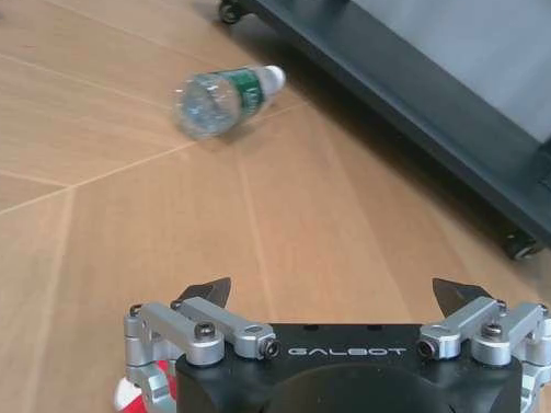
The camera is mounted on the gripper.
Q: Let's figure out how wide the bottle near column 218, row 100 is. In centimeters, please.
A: 5.3 cm.
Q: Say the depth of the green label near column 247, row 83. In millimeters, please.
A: 429 mm.
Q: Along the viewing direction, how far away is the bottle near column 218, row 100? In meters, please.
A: 0.393 m.
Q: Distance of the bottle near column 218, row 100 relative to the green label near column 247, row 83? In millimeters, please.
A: 48 mm.
